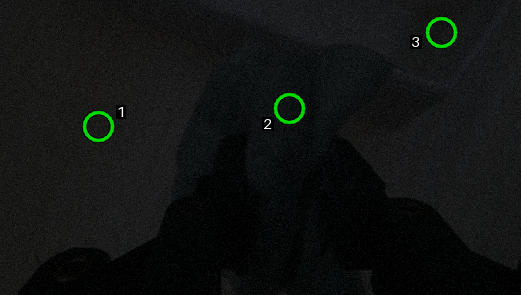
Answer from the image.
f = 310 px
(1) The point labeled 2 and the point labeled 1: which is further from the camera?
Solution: the point labeled 1
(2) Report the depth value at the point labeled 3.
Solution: approx. 26.8 cm
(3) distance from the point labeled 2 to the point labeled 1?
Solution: approx. 29.0 cm
